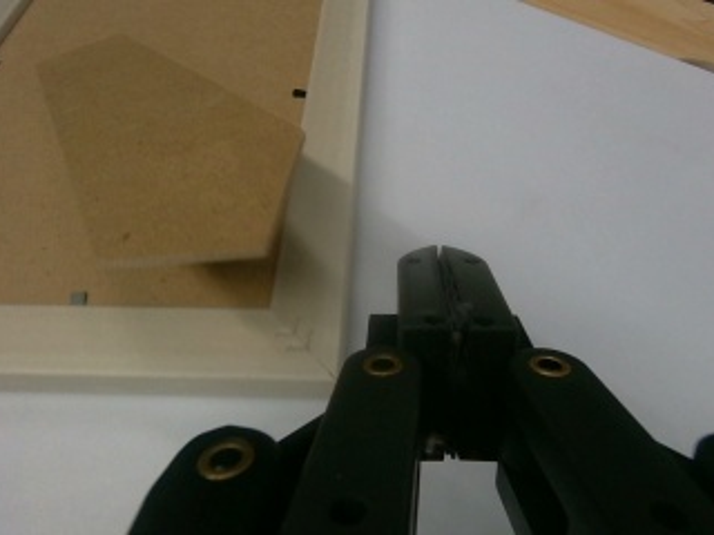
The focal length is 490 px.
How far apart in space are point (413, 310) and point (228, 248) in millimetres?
46

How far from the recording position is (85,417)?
0.519 feet

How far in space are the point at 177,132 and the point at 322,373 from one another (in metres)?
0.083

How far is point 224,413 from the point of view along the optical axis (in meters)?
0.156

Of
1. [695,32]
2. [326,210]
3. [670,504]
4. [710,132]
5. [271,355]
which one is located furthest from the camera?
[695,32]

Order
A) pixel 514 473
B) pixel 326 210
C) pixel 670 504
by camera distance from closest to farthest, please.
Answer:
pixel 670 504
pixel 514 473
pixel 326 210

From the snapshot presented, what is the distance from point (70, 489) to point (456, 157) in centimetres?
17.9

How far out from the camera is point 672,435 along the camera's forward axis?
0.141 m

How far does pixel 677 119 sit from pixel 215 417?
0.753 feet

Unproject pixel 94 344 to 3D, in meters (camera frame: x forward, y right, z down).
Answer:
(0.150, -0.078, 0.023)

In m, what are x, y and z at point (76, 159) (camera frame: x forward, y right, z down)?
(0.148, -0.082, -0.032)

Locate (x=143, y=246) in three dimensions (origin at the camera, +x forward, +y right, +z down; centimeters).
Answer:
(11.4, -4.8, -0.5)

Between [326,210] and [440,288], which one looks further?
[326,210]

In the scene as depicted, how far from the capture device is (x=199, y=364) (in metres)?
0.145

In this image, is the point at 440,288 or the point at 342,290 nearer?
the point at 440,288

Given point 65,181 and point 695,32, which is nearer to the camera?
point 65,181

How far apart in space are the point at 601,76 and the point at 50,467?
0.273 metres

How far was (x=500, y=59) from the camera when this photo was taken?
240mm

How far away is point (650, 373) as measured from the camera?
0.497ft

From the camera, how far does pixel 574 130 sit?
0.691 feet

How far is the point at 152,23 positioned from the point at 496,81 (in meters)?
0.172

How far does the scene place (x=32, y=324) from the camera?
156 mm

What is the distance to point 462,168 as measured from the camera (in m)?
0.203
